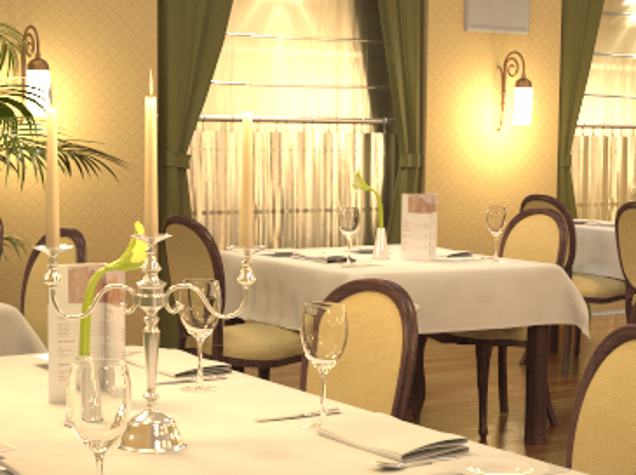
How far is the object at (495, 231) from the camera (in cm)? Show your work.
Edges: (495, 204), (495, 256)
Physical span ≈ 21.4 cm
Span in the image = 256 − 204 = 52 px
Focal length ≈ 1550 px
Distance = focal length × physical span ÷ span in the image = 1550 × 21.4 ÷ 52 = 637.9 cm
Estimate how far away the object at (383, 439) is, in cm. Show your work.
Edges: (337, 413), (463, 449)
Physical span ≈ 23.1 cm
Span in the image = √((463 − 337)² + (449 − 413)²) = 131 px
Distance = focal length × physical span ÷ span in the image = 1550 × 23.1 ÷ 131 = 273.3 cm
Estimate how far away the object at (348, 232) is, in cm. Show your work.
Edges: (349, 205), (349, 262)
Physical span ≈ 22.6 cm
Span in the image = 262 − 205 = 57 px
Distance = focal length × physical span ÷ span in the image = 1550 × 22.6 ÷ 57 = 614.6 cm
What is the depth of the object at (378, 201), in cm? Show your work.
Edges: (359, 172), (385, 258)
Physical span ≈ 37.2 cm
Span in the image = √((385 − 359)² + (258 − 172)²) = 90 px
Distance = focal length × physical span ÷ span in the image = 1550 × 37.2 ÷ 90 = 640.7 cm
